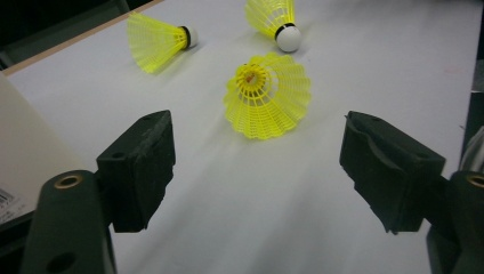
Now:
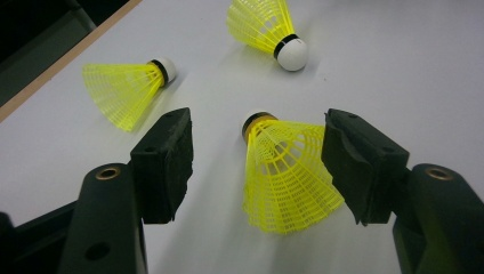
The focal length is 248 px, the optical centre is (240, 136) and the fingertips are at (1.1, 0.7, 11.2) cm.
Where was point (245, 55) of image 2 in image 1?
[255, 38]
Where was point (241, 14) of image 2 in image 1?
[256, 2]
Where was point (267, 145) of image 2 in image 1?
[251, 86]
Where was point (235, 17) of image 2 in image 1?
[252, 4]
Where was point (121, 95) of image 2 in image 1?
[151, 47]
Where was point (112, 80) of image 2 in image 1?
[148, 33]
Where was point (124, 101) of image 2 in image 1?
[153, 52]
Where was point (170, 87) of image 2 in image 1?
[190, 51]
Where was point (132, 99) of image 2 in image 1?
[159, 53]
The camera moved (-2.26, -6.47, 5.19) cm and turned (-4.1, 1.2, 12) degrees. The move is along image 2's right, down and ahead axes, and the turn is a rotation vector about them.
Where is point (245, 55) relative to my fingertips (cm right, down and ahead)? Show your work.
In image 1: (255, 38)
Lens distortion: small
Corrected for the turn = (255, 38) rotated by (4.1, -1.2, -12) degrees = (227, 17)
Disparity in y = 17 - 55 = -38 px
Pixels from centre = 17 - 136 = -119 px
Depth = (focal length * move down - pixels from centre * move ahead) / disparity = (248 * (-6.47) - (-119) * 5.19) / (-38) = (-1604.56 - (-617.61)) / (-38) = -986.95 / (-38) = 26.0 cm
Right of the camera = (x - centre x) * depth / focal length = (245 - 240) * 26.0 / 248 = 0.5 cm
Down from the camera = (y - centre y) * depth / focal length = (55 - 136) * 26.0 / 248 = -8.5 cm
From the fingertips = (right, down, depth) - fingertips = (0.5, -8.5, 26.0) - (1.1, 0.7, 11.2) = (-0.6, -9.2, 14.8) cm
Between the fingers? no
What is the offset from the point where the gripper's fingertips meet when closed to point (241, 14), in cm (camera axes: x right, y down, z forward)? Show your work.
In image 1: (256, 2)
Lens distortion: small
Corrected for the turn = (256, 2) rotated by (4.1, -1.2, -12) degrees = (220, -22)
Disparity in y = -22 - 14 = -36 px
Pixels from centre = -22 - 136 = -158 px
Depth = (focal length * move down - pixels from centre * move ahead) / disparity = (248 * (-6.47) - (-158) * 5.19) / (-36) = (-1604.56 - (-820.02)) / (-36) = -784.54 / (-36) = 21.8 cm
Right of the camera ≈ 0.0 cm
Down from the camera ≈ -10.8 cm
From the fingertips = (right, down, depth) - fingertips = (0.0, -10.8, 21.8) - (1.1, 0.7, 11.2) = (-1.1, -11.5, 10.6) cm
Between the fingers? no
